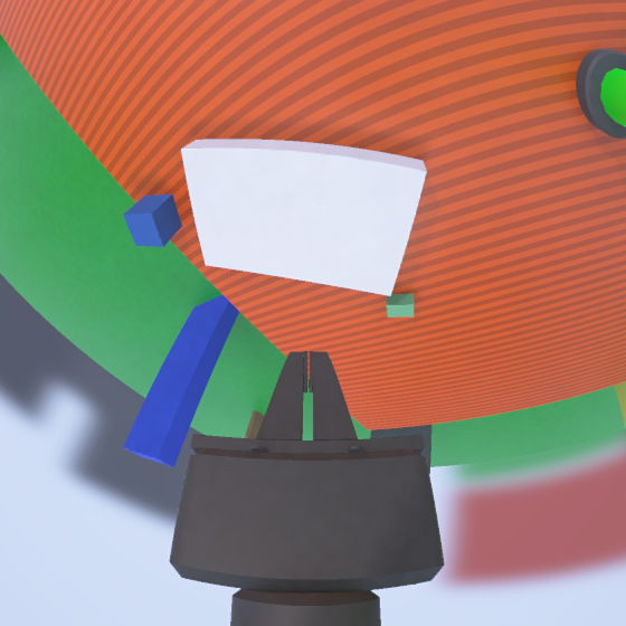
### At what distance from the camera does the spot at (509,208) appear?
26.3 cm

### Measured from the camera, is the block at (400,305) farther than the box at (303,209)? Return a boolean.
true

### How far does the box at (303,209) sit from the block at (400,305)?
17.6 cm

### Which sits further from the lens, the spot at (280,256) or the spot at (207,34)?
the spot at (280,256)

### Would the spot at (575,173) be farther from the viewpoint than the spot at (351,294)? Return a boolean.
false

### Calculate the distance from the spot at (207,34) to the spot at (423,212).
29.0 cm

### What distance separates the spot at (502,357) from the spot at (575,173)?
32.6 cm

